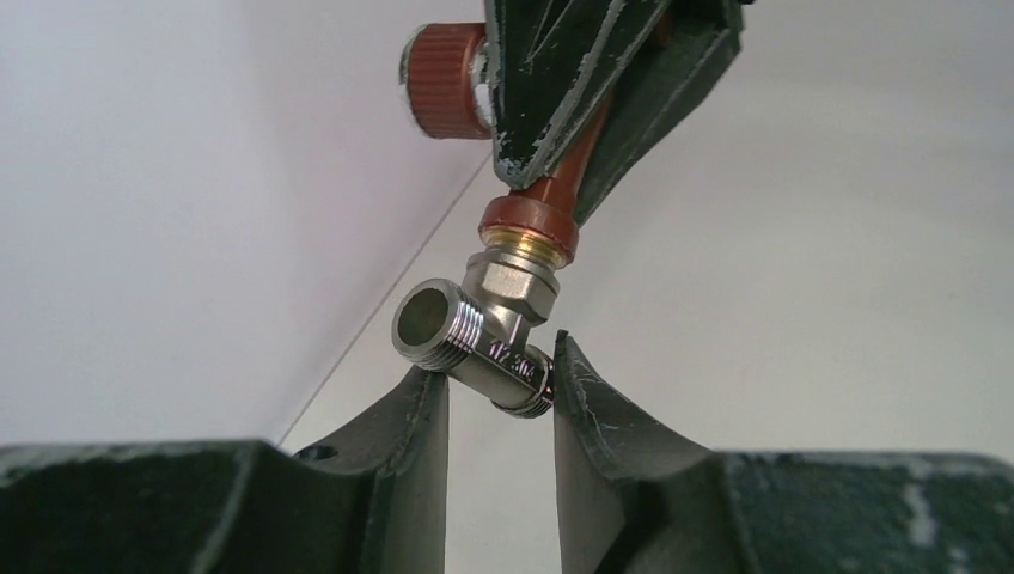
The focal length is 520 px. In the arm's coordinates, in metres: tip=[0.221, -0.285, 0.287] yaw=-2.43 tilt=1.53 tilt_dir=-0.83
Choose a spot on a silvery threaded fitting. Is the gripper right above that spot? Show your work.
Silvery threaded fitting: pixel (441, 337)
Where the gripper would land: (744, 525)
Offset right in the picture ~ 0.011 m (measured in the arm's xy plane; from this camera angle, the point appears left of the landing spot)
Offset up in the picture ~ -0.020 m (measured in the arm's xy plane; from this camera angle, the point appears above the landing spot)
Picture right, in the arm's axes = (cos(yaw), sin(yaw)) = (cos(-2.43), sin(-2.43)) = (-0.757, -0.653)
Picture up, in the arm's axes = (-sin(yaw), cos(yaw)) = (0.653, -0.757)
Move = offset right * picture right + offset up * picture up = 0.011 * (-0.757, -0.653) + (-0.020) * (0.653, -0.757) = (-0.021, 0.008) m
New position = tip + move = (0.221, -0.285) + (-0.021, 0.008) = (0.200, -0.277) m
Distance to move = sqrt((-0.021)**2 + 0.008**2) = 0.022 m
Lined up (within 0.02 m)? 0.022 >= 0.02, so no
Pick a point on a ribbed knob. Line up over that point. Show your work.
Ribbed knob: pixel (438, 56)
Where the gripper would land: (744, 525)
Offset right in the picture ~ 0.010 m (measured in the arm's xy plane; from this camera angle, the point appears left of the landing spot)
Offset up in the picture ~ 0.074 m
Picture right, in the arm's axes = (cos(yaw), sin(yaw)) = (cos(-2.43), sin(-2.43)) = (-0.757, -0.653)
Picture up, in the arm's axes = (-sin(yaw), cos(yaw)) = (0.653, -0.757)
Move = offset right * picture right + offset up * picture up = 0.010 * (-0.757, -0.653) + 0.074 * (0.653, -0.757) = (0.041, -0.063) m
New position = tip + move = (0.221, -0.285) + (0.041, -0.063) = (0.262, -0.348) m
Distance to move = sqrt(0.041**2 + (-0.063)**2) = 0.075 m
Lined up before the move (within 0.02 m)? 0.075 >= 0.02, so no
